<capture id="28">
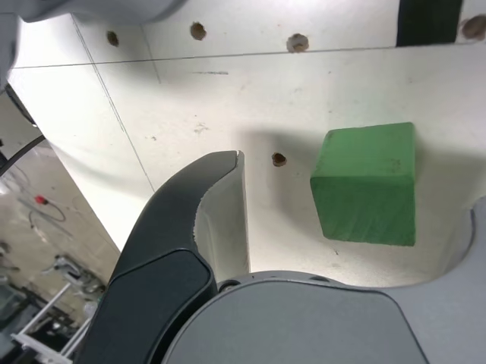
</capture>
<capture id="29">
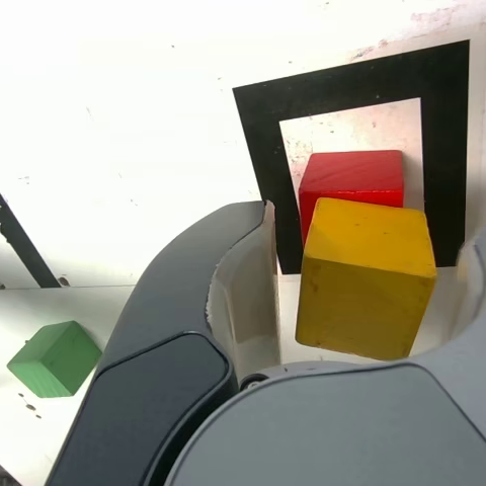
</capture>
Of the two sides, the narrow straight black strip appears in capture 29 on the left.
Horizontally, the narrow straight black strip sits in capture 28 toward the right.
